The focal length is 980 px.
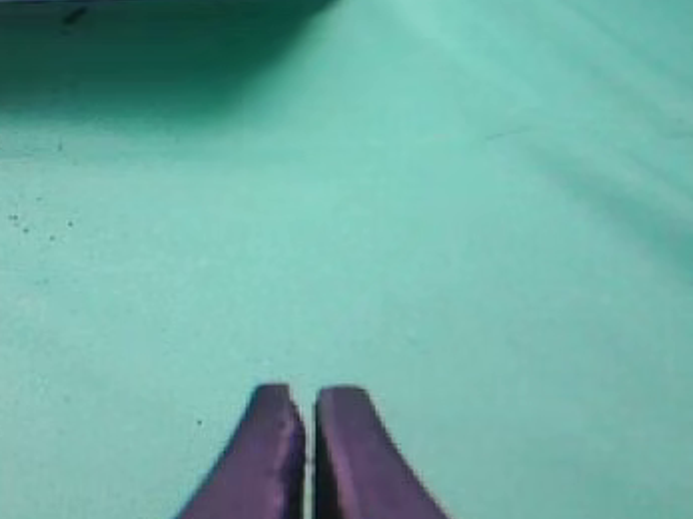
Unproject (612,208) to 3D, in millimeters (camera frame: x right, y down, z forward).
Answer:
(100, -19, 373)

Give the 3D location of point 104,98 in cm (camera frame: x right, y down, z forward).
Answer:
(-10.9, -7.2, 43.5)

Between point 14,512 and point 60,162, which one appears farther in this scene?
point 60,162

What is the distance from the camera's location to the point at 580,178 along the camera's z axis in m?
0.39

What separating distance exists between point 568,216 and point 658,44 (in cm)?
13.4

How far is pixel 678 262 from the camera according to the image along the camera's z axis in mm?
350

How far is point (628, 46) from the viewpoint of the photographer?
0.45 meters

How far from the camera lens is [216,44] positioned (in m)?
0.47

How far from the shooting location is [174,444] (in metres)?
0.30

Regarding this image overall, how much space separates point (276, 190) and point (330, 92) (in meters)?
0.07

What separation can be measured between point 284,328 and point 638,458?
116 mm

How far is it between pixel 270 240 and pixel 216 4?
183 mm

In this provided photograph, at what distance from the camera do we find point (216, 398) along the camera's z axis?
1.018 ft

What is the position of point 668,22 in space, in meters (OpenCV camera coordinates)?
(0.154, -0.113, 0.467)

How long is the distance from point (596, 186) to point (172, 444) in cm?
18.9

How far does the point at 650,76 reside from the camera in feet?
1.43

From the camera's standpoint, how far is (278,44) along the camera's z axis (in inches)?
18.30

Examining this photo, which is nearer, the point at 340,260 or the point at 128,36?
the point at 340,260

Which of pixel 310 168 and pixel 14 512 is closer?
pixel 14 512

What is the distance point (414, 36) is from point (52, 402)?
251 millimetres

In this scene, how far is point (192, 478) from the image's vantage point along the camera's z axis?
29.0 cm
